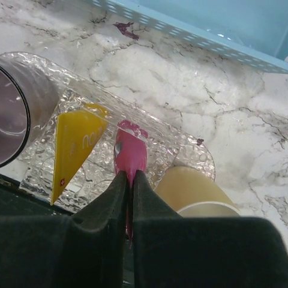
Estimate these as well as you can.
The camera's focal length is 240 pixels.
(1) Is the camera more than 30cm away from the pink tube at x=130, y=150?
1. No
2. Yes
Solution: 1.
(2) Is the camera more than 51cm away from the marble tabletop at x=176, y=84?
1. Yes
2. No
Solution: 2.
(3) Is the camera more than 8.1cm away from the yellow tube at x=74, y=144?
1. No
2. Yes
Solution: 2.
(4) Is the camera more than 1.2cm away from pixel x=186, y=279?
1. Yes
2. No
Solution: 1.
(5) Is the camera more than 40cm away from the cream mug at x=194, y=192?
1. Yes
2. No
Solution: 2.
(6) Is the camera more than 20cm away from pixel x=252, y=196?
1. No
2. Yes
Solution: 2.
